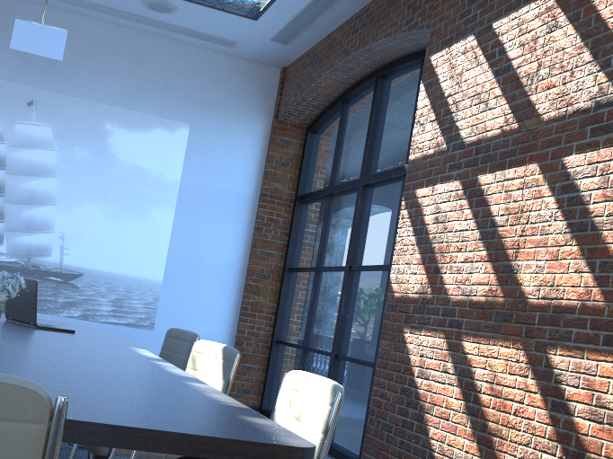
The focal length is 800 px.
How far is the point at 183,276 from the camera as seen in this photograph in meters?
8.86

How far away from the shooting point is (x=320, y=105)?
882 centimetres

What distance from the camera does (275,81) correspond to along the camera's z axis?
30.8ft

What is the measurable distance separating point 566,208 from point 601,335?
27.7 inches

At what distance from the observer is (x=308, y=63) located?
854 cm

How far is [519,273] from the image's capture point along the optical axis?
4.24m

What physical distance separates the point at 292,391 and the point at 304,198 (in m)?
6.15

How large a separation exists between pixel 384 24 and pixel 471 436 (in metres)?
3.74

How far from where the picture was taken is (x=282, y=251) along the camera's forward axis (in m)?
9.18

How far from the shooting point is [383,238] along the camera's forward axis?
7.03 metres

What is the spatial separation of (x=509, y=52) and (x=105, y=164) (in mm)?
5129

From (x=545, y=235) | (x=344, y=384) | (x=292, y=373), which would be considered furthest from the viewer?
(x=344, y=384)

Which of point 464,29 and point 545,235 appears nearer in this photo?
point 545,235

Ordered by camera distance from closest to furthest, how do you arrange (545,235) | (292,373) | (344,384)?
(292,373), (545,235), (344,384)

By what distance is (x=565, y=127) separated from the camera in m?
4.13

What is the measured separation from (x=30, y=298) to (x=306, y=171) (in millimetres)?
5036

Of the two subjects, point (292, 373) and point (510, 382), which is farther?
point (510, 382)

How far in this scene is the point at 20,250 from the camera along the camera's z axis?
8266 mm

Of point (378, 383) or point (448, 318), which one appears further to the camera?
point (378, 383)

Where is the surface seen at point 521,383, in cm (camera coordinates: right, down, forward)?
(108, 77, 403)

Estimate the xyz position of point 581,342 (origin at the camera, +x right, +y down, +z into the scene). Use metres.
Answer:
(1.25, 0.52, 3.69)

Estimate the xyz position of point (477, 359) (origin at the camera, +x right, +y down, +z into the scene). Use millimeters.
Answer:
(945, 722, 4433)

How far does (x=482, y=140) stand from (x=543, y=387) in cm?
164
